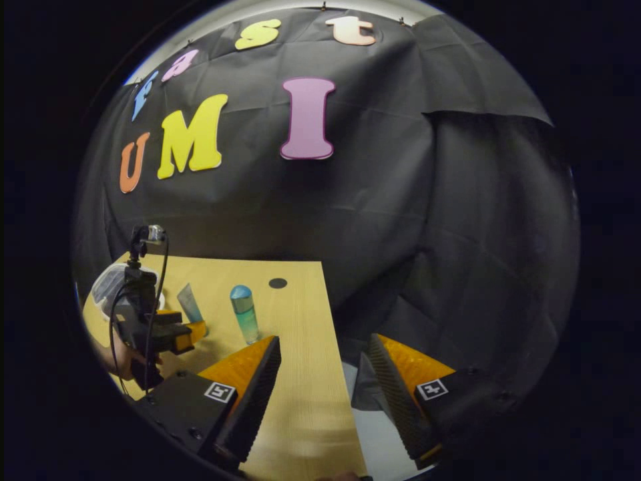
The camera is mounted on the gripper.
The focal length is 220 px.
From where the picture was taken, the spot at pixel <170, 224> is about 66.9 cm away.
In this image, the depth of the spot at pixel <298, 286> is roughly 58.4 cm.
Measured from the camera, the spot at pixel <405, 323> is 83.9 cm away.
The segment joining the spot at pixel <274, 192> and the spot at pixel <170, 224> has a length of 46.0 cm.
Comparing how far the spot at pixel <274, 192> and the spot at pixel <321, 318> are from the camera, the farther is the spot at pixel <274, 192>.
Along the camera's viewing axis, the spot at pixel <361, 312> is 87.4 cm out.
The spot at pixel <192, 377> is at a depth of 6.4 cm.
